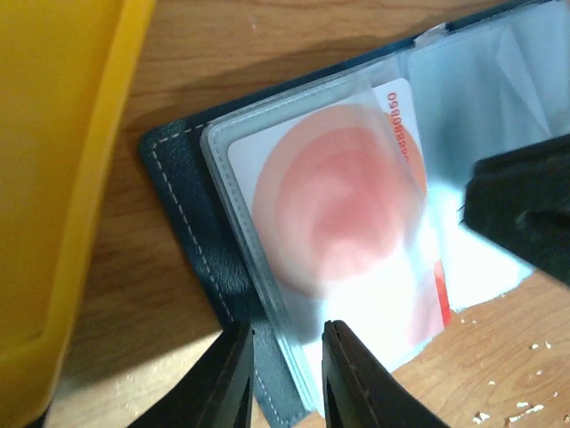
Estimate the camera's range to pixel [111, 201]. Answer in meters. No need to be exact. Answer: Pixel [111, 201] sits 0.08 m from the camera.
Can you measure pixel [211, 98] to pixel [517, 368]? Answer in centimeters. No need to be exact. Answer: Taking depth into account, pixel [211, 98] and pixel [517, 368] are 20 cm apart.
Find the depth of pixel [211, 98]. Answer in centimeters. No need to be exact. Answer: In this image, the depth of pixel [211, 98] is roughly 9 cm.
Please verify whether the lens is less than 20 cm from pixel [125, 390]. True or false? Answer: True
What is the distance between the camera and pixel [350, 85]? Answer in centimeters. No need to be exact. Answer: Seen from the camera, pixel [350, 85] lies at a depth of 9 cm.
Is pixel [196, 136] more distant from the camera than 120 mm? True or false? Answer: False
